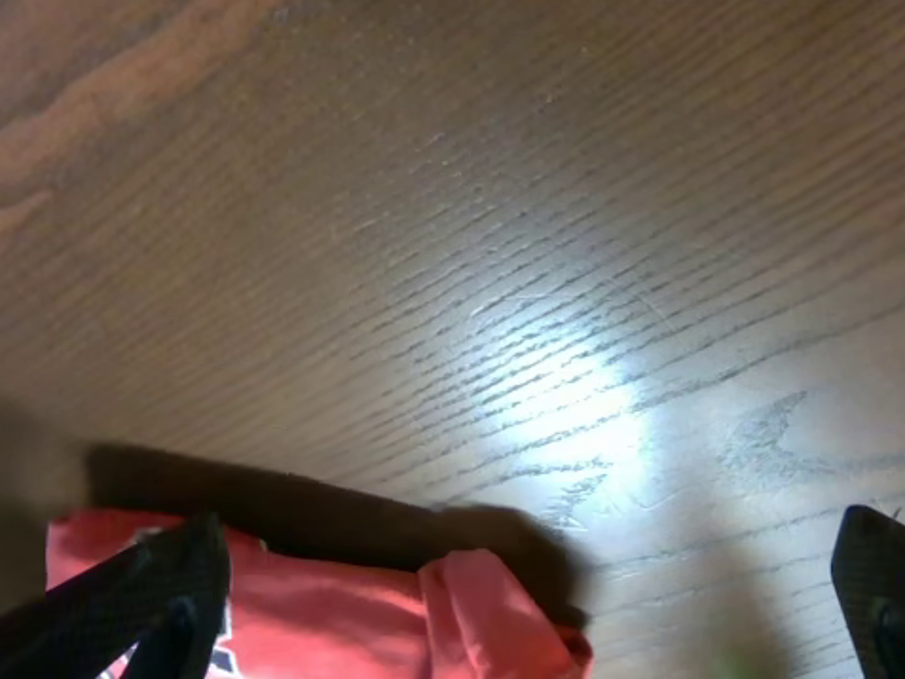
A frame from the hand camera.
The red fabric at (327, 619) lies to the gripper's left.
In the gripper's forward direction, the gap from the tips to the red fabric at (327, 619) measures 91 millimetres.
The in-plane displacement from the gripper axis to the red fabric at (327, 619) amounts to 74 millimetres left and 119 millimetres down.
